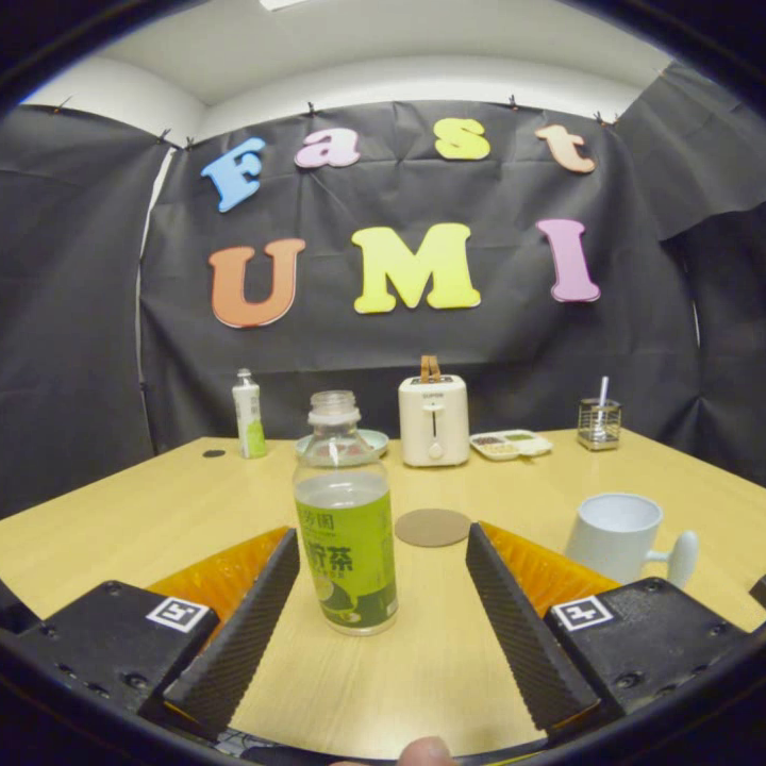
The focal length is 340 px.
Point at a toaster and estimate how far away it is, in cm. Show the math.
Pixel: (432, 419)
Edges: (400, 421), (467, 418)
Apparent size = √((467 - 400)² + (421 - 418)²) = 67 px
Real size ≈ 12.2 cm
Distance from the camera = focal length × real size / apparent size = 340 × 12.2 / 67 = 61.9 cm
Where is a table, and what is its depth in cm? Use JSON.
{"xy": [175, 510], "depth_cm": 39.6}
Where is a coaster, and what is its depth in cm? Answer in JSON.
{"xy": [432, 527], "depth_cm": 36.8}
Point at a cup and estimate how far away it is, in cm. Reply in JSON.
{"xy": [617, 536], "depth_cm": 18.1}
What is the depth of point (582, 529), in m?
0.209
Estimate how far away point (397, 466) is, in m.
0.628
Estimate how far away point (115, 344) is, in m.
0.770
